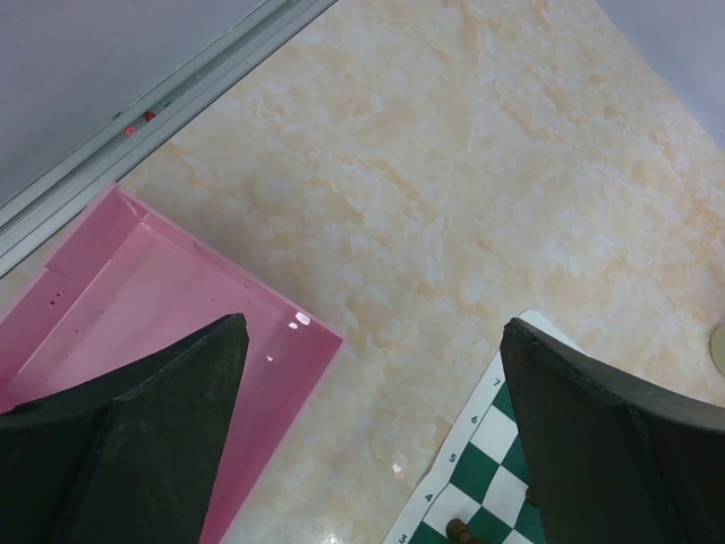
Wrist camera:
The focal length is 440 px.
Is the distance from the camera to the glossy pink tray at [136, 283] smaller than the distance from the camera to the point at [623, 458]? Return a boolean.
False

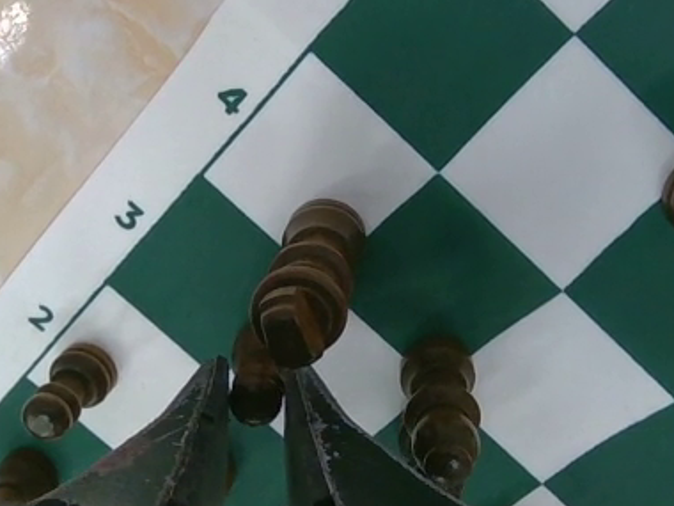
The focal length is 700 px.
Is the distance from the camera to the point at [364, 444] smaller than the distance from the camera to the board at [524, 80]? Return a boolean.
True

